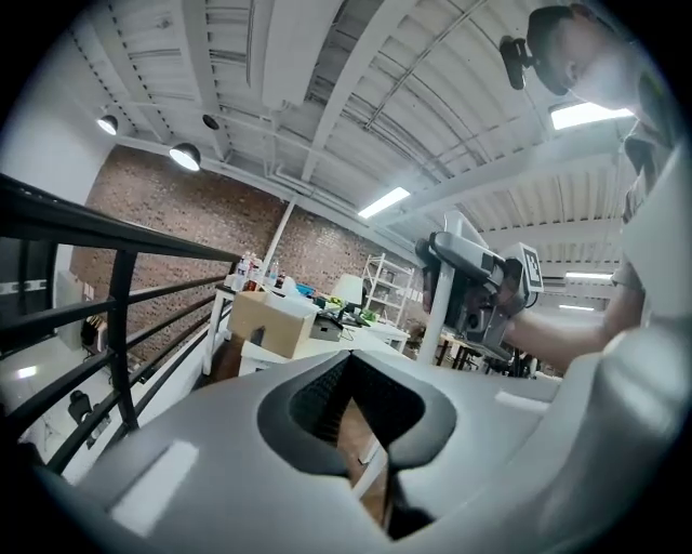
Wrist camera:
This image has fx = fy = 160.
How much further away from here is the surface at 213,195 than the pole at pixel 433,335? It may not be in the frame, in which case answer unknown. Answer: 2.42 m
How far is the surface at 301,190 from the surface at 396,324? Answer: 3.60 m
Give the depth of the surface at 408,265 relative to the camera. Answer: 4.54 m
